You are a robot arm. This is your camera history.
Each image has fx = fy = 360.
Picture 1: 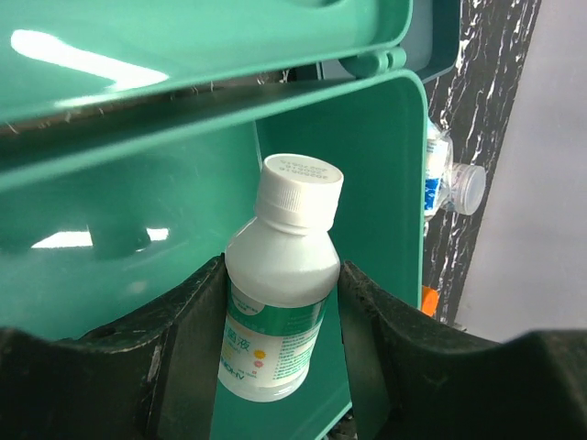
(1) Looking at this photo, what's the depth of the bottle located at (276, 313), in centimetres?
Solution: About 12.6 cm.
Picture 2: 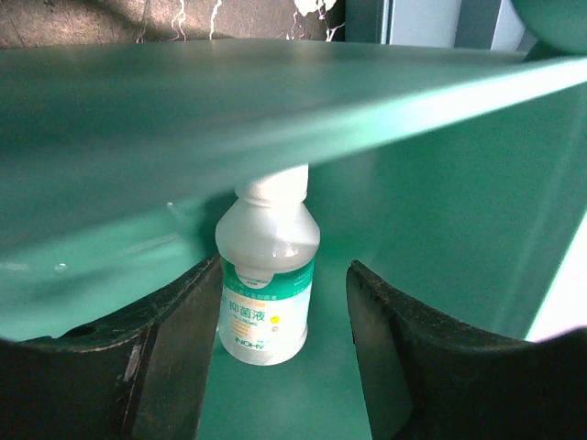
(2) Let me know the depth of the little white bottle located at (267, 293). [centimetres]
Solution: About 15.0 cm.
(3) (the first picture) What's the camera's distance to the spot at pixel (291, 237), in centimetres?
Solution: About 12.2 cm.
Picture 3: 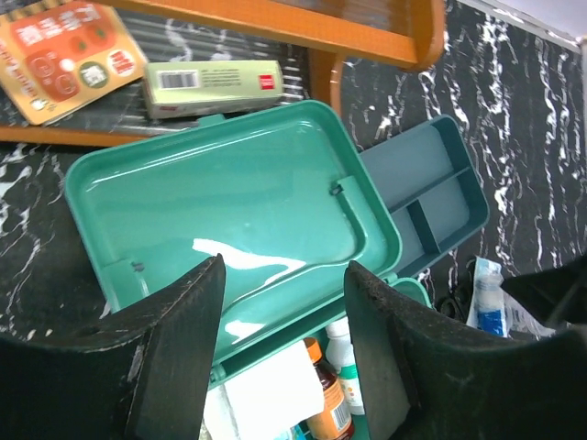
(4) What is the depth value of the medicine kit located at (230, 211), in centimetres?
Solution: About 27.8 cm.
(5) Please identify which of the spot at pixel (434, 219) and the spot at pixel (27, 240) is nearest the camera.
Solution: The spot at pixel (27, 240).
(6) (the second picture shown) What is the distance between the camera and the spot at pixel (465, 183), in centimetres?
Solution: About 10.6 cm.
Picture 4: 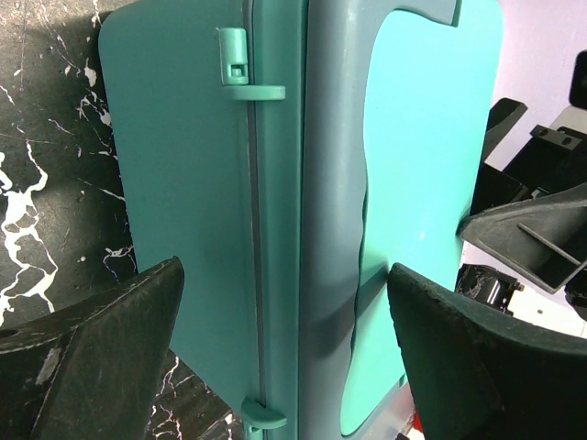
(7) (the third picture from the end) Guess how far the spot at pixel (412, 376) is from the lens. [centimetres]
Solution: About 7.1 cm.
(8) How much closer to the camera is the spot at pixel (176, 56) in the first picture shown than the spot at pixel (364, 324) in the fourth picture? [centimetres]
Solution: 4.5 cm.
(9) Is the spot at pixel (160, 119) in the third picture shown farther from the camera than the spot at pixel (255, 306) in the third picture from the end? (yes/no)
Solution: Yes.
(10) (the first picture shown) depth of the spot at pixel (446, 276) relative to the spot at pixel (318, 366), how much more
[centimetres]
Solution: About 37.4 cm.
